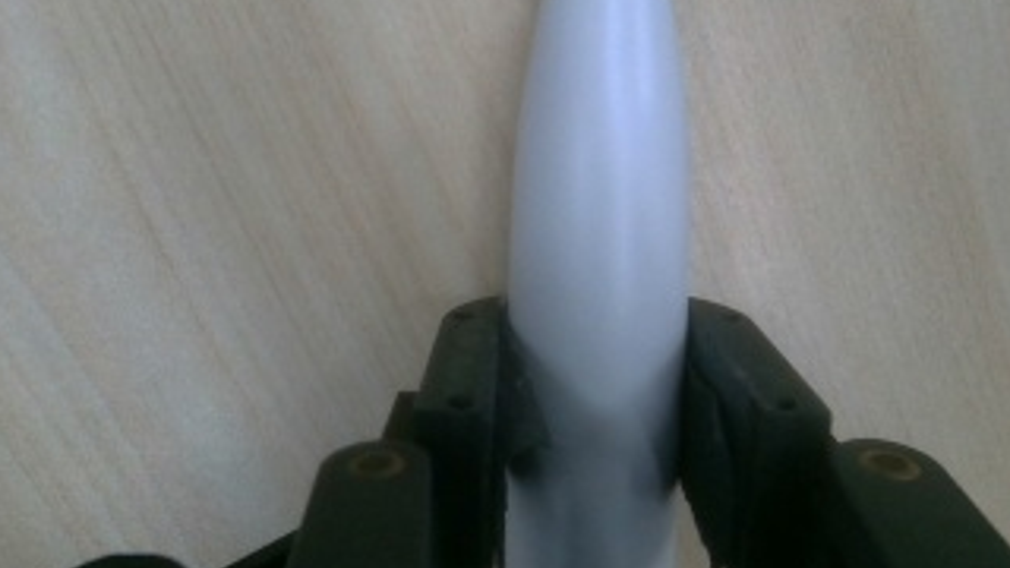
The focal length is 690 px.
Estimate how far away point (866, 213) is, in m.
0.11
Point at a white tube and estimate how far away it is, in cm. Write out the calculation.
Location: (604, 153)
Edge pixels: (509, 306), (686, 306)
Size in pixels = 686 - 509 = 177 px
Actual size ~ 2.2 cm
Depth = focal length * actual size / size in pixels = 690 * 2.2 / 177 = 8.6 cm
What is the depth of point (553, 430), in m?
0.09
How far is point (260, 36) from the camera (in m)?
0.10
